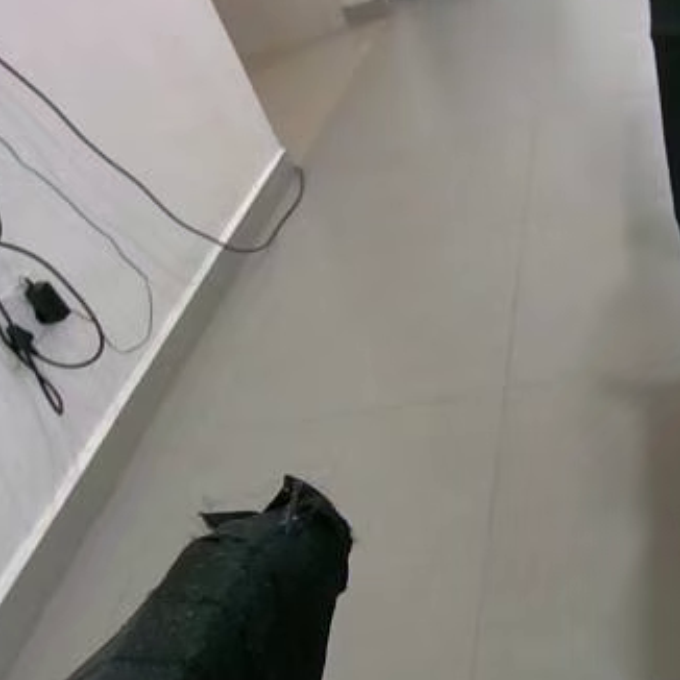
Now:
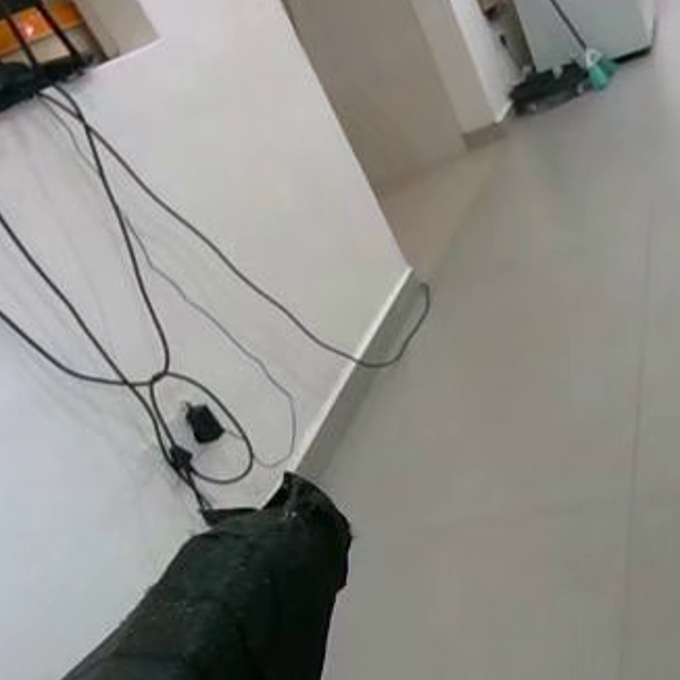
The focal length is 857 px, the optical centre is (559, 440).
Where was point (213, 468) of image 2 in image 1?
[59, 351]
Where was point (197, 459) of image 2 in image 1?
[39, 341]
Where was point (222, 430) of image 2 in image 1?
[67, 311]
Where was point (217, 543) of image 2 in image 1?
on the gripper
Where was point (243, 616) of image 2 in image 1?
on the gripper
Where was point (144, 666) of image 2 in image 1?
on the gripper
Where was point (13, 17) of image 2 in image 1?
out of view
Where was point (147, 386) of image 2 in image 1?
out of view
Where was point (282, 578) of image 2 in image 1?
on the gripper
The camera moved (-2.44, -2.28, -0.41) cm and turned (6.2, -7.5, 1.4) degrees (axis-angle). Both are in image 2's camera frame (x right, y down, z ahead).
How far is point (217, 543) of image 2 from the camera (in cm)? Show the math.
Match in image 1: it moves with the camera, so can't triangulate
Depth ≈ 8.6 cm
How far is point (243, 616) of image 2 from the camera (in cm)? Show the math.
Match in image 1: it moves with the camera, so can't triangulate
Depth ≈ 7.4 cm
